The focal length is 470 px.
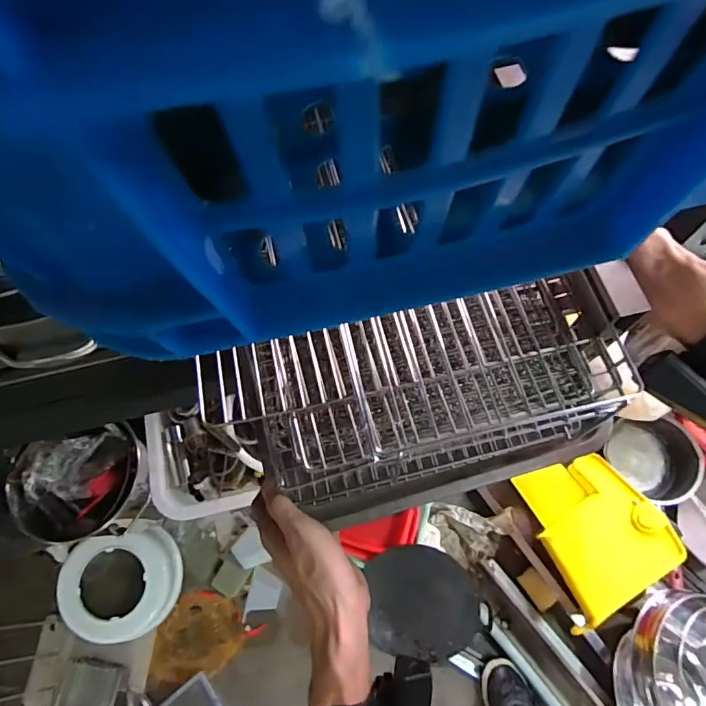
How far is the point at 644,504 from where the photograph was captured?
3.207 feet

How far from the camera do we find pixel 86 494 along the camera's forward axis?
2.918ft

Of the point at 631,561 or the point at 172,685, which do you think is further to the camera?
the point at 172,685

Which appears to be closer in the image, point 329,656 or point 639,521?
point 329,656

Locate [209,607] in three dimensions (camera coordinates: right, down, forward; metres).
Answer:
(-0.365, 0.645, 1.186)

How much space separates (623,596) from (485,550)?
1.007ft

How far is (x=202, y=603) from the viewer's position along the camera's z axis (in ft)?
3.898

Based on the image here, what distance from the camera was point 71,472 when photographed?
89.1 cm

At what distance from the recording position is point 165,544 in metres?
1.175

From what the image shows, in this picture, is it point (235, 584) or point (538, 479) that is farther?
point (235, 584)

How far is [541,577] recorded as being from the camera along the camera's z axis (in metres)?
1.155

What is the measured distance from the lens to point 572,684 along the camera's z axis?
40.35 inches

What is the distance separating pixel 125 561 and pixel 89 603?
0.380 feet

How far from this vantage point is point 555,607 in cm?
113.3

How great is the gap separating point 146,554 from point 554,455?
1.065m

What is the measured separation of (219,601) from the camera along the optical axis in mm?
1192

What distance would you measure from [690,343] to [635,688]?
1.023 metres

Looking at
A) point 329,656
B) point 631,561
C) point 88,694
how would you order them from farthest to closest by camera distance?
1. point 88,694
2. point 631,561
3. point 329,656

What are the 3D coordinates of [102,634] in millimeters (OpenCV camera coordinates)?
(-580, 652, 1083)

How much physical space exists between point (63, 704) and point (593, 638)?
123.6 centimetres

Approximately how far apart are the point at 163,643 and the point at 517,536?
0.922 meters

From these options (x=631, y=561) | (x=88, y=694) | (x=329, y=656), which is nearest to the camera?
(x=329, y=656)

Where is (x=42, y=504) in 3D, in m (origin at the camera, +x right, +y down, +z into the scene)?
(-0.598, 0.292, 0.900)
